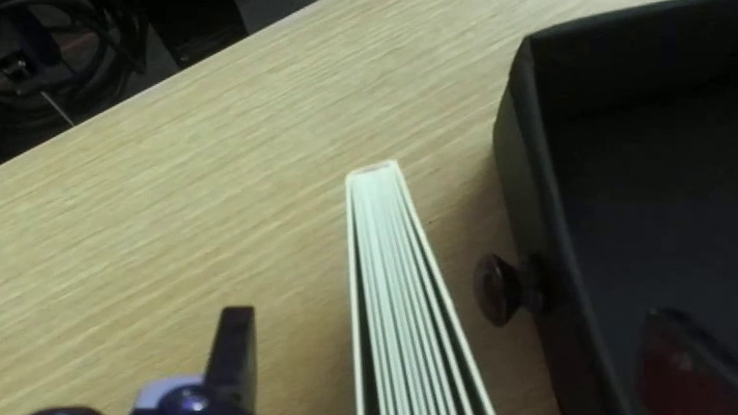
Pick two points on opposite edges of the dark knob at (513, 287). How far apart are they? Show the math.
Physical span ≈ 1.9 cm
Edge pixels: (475, 292), (541, 285)
Apparent span = sqrt((541 - 475)^2 + (292 - 285)^2) = 66 px
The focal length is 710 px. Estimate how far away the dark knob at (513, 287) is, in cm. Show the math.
Distance from the camera = focal length * physical span / apparent span = 710 * 1.9 / 66 = 20.4 cm
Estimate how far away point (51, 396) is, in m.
0.263
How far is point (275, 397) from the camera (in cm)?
25.0
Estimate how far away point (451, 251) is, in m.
0.257
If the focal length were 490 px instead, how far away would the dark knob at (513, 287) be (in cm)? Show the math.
Distance from the camera = focal length * physical span / apparent span = 490 * 1.9 / 66 = 14.1 cm
